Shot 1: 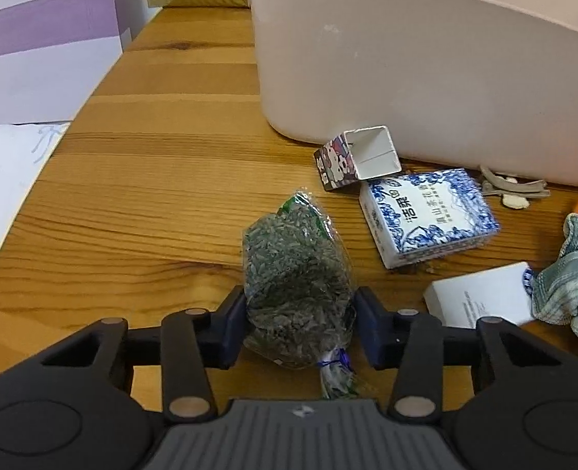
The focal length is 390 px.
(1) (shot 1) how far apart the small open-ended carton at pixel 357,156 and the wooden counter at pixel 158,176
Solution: roughly 4.9 inches
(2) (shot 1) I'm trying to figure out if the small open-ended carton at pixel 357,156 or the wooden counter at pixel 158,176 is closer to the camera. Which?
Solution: I'd say the small open-ended carton.
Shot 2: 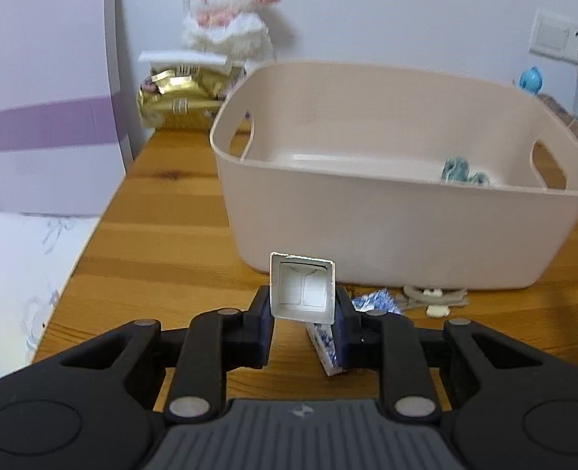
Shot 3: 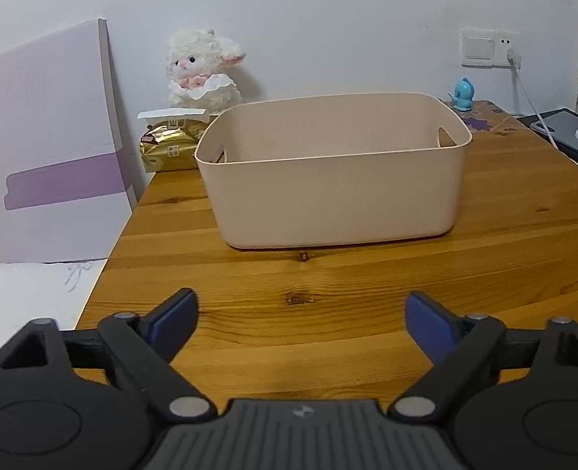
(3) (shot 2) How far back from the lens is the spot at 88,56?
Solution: Roughly 21.5 inches from the viewpoint.
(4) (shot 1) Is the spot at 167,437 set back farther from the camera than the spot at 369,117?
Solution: No
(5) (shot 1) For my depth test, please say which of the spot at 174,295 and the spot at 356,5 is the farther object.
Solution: Probably the spot at 174,295.
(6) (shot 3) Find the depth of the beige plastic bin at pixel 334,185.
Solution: Close to 14.3 inches.
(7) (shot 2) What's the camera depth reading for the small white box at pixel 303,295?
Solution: The depth is 5.6 inches.
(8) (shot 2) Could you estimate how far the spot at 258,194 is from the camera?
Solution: The spot at 258,194 sits about 9.5 inches away.
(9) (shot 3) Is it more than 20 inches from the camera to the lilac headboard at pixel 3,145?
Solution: Yes
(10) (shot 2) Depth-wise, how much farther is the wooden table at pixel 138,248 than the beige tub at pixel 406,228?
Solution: Close to 3.9 inches.
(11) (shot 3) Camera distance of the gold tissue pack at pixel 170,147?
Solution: 24.5 inches from the camera.
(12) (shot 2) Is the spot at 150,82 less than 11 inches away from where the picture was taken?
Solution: No
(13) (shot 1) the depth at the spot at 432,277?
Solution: Approximately 7.4 inches.
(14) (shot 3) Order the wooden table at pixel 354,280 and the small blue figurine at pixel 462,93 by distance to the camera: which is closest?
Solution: The wooden table, by the look of it.
